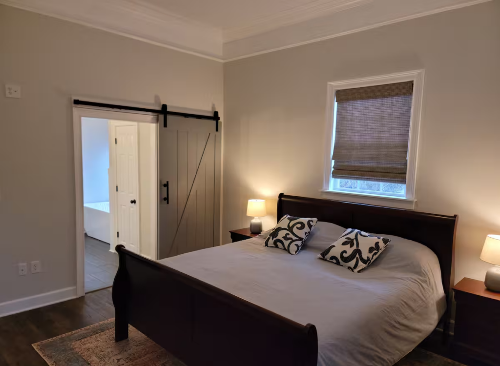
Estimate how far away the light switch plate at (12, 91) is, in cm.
310.4
